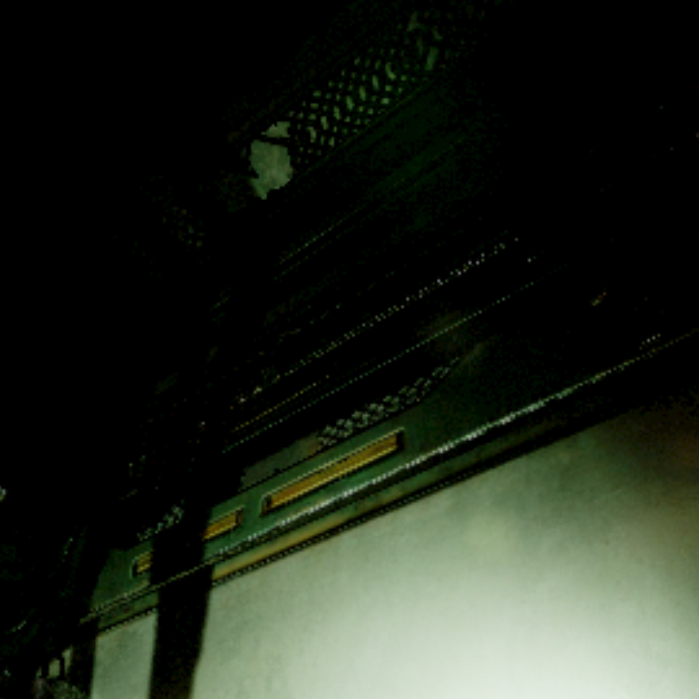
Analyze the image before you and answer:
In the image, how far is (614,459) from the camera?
2.03 m

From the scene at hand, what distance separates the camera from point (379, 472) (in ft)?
8.49

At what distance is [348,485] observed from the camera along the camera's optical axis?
267 cm

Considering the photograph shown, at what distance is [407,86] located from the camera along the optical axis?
11.3 feet

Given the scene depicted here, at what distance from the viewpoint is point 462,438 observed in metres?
2.40

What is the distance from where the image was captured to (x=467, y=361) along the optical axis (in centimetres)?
255

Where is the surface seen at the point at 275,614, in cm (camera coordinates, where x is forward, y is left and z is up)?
(267, 23, -87)

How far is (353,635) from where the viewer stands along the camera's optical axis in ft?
7.80

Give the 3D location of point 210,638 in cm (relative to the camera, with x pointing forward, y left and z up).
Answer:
(285, 47, -101)

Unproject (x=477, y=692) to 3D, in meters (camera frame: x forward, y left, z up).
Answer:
(1.97, -0.32, -0.87)

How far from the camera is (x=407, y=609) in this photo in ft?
7.47

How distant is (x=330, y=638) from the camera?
96.2 inches
